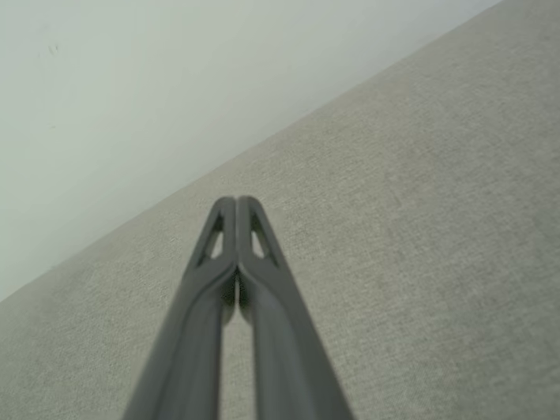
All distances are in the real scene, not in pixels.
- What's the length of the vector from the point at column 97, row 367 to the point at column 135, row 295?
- Around 7.1 centimeters.
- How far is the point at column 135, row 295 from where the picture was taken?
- 36.4 centimeters, roughly.
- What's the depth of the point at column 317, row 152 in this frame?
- That's 38.1 centimeters.
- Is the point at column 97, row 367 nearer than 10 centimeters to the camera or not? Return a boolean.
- false
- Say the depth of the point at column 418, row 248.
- The camera is 24.2 centimeters from the point at column 418, row 248.
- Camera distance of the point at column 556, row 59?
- It's about 30.0 centimeters away.
